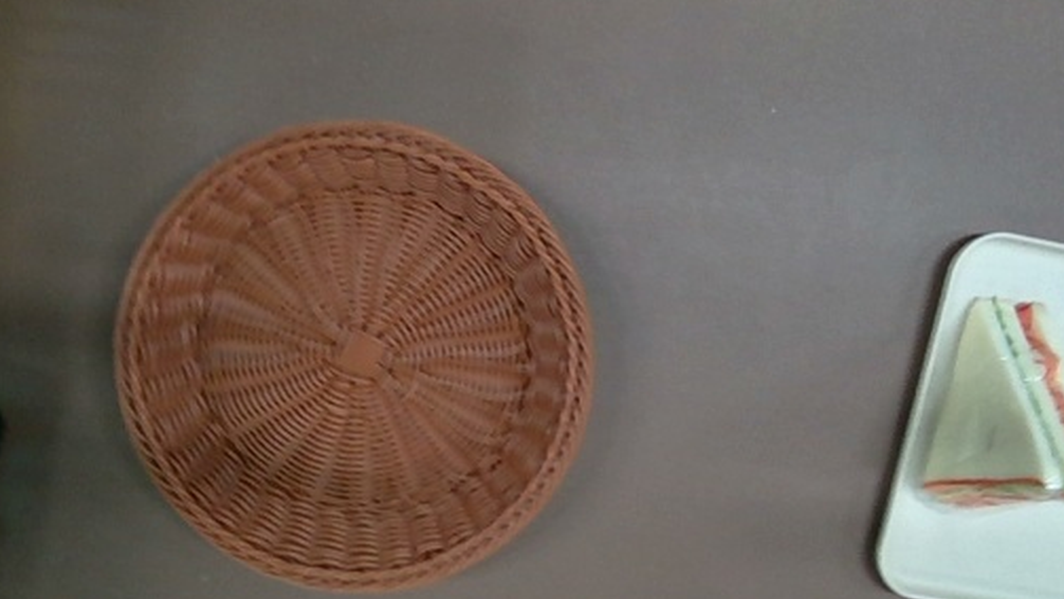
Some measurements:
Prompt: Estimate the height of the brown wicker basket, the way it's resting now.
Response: I'd say 5.4 cm.

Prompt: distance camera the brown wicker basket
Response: The camera is 54.1 cm from the brown wicker basket.

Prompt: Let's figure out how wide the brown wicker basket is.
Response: 29.2 cm

